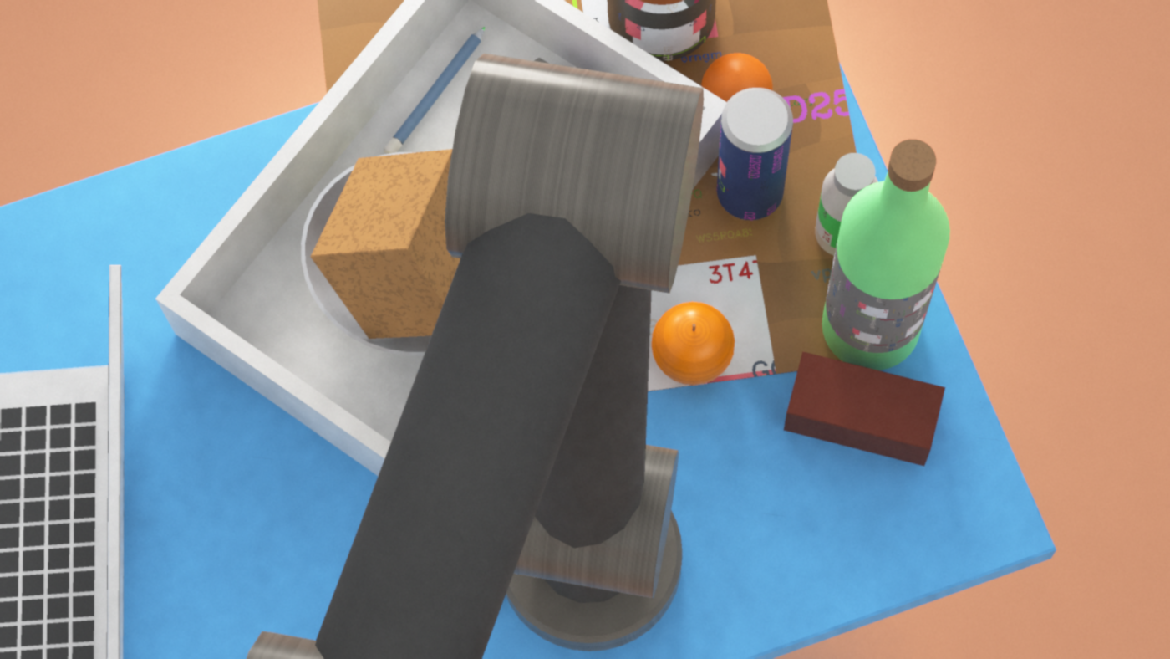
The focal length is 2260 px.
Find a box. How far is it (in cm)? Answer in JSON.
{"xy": [864, 408], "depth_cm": 168.1}
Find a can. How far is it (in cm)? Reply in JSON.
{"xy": [754, 153], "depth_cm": 166.4}
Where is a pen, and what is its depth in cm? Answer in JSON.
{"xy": [434, 93], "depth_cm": 181.7}
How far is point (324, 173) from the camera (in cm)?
180.3
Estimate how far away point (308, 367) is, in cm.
174.7
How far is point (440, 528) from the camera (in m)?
1.075
